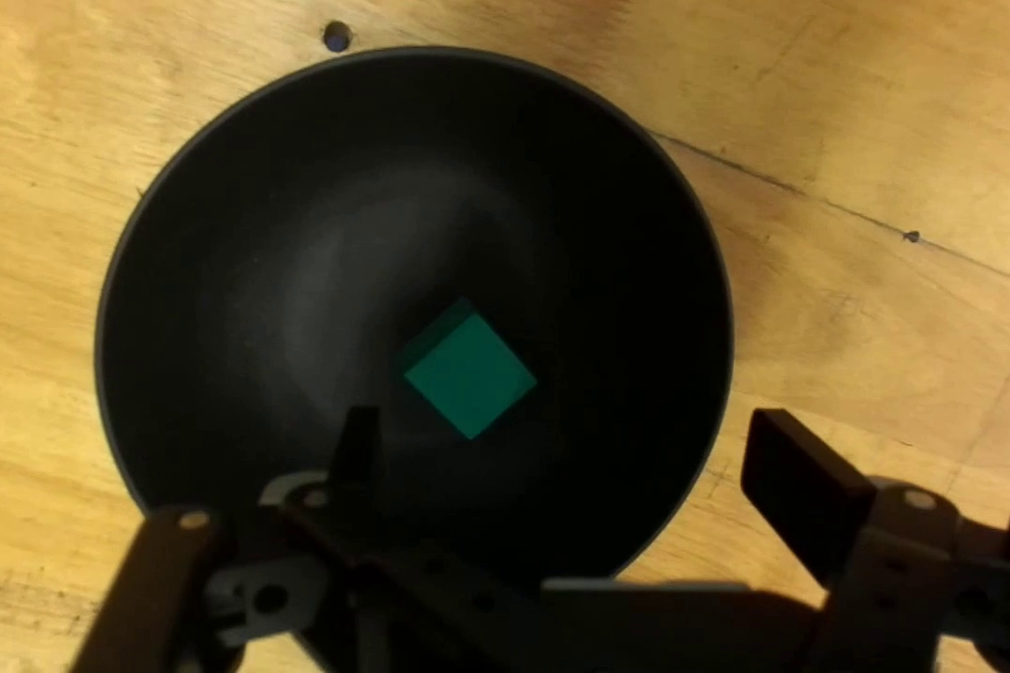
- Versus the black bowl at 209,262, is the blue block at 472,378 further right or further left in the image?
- Right.
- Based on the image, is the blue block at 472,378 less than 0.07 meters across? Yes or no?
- Yes.
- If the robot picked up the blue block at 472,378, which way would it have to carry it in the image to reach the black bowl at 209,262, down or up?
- Up.
